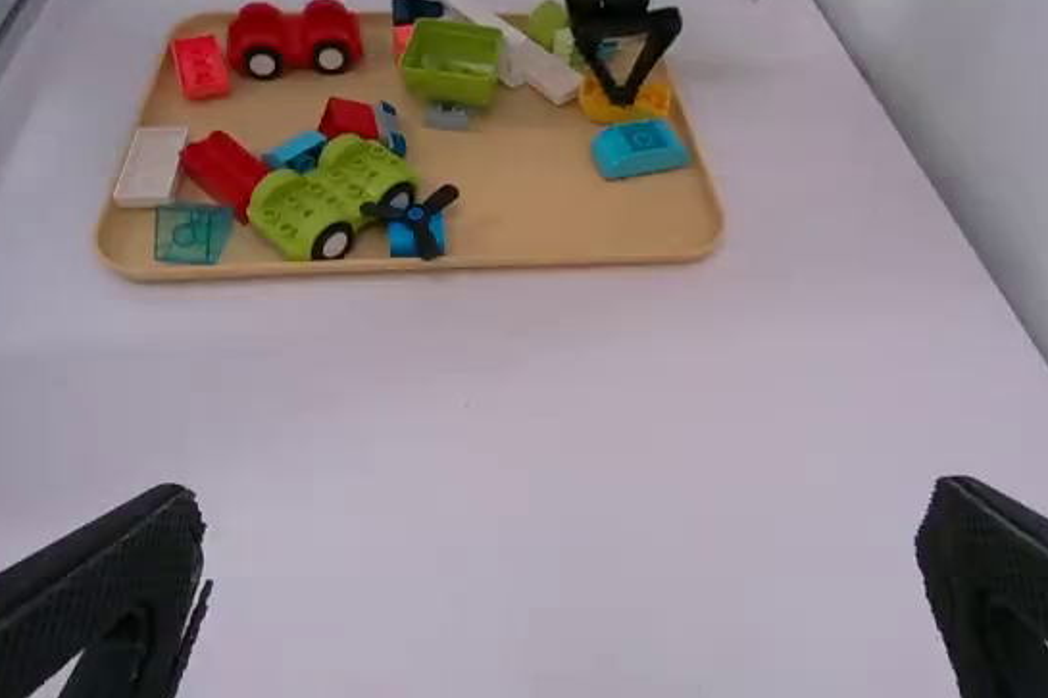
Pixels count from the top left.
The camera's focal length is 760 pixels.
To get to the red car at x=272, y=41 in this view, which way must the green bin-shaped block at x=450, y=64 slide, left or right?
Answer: left
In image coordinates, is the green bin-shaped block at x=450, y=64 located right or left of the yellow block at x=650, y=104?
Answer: left
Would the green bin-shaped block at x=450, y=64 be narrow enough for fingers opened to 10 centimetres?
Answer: yep
